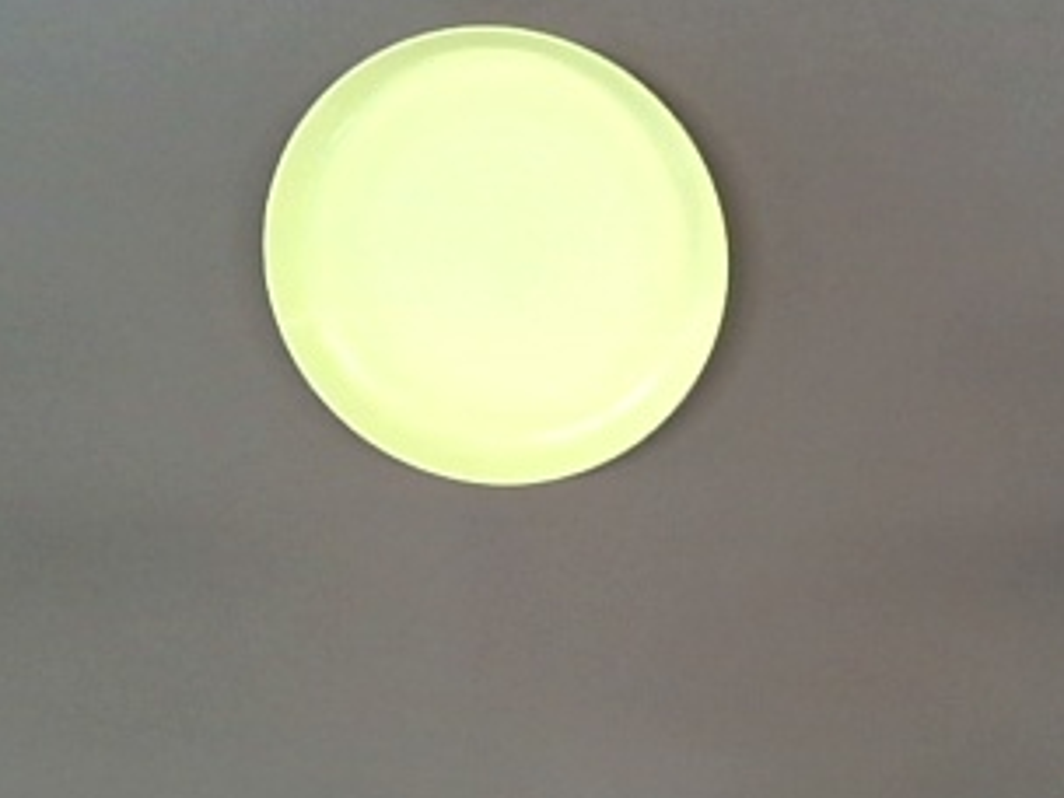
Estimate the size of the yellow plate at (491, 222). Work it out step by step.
Actual size ≈ 18.3 cm
Opposite edges: (267, 255), (726, 255)
Size in the image = 726 - 267 = 459 px
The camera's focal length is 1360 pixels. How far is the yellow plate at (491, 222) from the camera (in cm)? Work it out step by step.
Distance from the camera = focal length * actual size / size in the image = 1360 * 18.3 / 459 = 54.2 cm
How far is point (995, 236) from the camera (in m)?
0.553
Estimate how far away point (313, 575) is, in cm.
59.6
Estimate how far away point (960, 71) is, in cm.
53.3
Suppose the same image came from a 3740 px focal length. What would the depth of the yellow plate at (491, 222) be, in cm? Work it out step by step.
Distance from the camera = focal length * actual size / size in the image = 3740 * 18.3 / 459 = 149.1 cm
